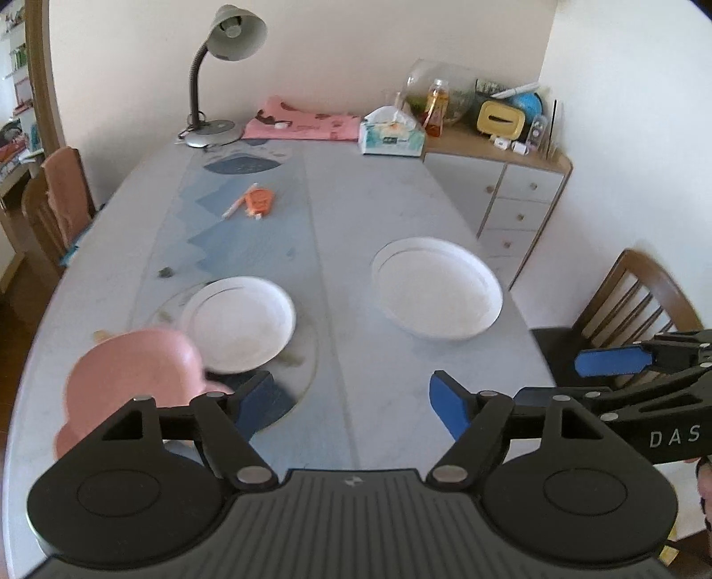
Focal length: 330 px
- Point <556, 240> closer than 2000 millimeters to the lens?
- Yes.
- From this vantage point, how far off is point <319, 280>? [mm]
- 513 millimeters.
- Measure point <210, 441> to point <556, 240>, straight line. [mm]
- 1385 millimeters.
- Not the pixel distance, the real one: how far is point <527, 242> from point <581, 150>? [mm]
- 465 millimeters.
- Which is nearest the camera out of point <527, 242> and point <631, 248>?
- Point <631, 248>.
